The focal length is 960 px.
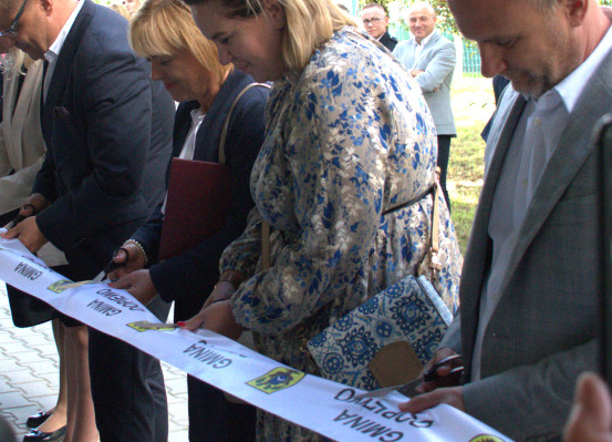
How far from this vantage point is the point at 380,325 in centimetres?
246

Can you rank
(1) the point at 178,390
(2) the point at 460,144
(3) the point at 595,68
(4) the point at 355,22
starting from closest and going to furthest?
(3) the point at 595,68
(4) the point at 355,22
(1) the point at 178,390
(2) the point at 460,144

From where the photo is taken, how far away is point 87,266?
3.92 metres

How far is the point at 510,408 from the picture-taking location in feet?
6.30

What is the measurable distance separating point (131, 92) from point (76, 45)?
0.30m

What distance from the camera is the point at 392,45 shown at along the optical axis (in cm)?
1206

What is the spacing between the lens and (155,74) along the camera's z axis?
3290mm

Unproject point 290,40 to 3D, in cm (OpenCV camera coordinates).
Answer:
(-4, -48, 252)

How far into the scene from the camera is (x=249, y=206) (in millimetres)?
3026

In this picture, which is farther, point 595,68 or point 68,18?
point 68,18

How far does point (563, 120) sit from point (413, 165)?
624 mm

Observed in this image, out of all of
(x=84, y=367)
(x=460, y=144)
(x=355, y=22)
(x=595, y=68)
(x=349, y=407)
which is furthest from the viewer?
(x=460, y=144)

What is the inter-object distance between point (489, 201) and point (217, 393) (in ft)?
4.27

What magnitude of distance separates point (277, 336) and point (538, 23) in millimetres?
1203

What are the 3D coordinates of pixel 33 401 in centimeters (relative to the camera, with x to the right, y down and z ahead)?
(-163, 108, 571)

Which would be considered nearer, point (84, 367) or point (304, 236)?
point (304, 236)

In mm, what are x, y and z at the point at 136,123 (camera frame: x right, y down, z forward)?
(-655, -376, 3672)

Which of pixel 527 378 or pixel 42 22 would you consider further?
pixel 42 22

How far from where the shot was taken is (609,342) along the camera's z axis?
854 mm

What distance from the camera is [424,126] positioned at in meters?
2.55

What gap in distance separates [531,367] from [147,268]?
169 cm

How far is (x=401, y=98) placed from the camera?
2497mm

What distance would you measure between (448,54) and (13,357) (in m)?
6.05
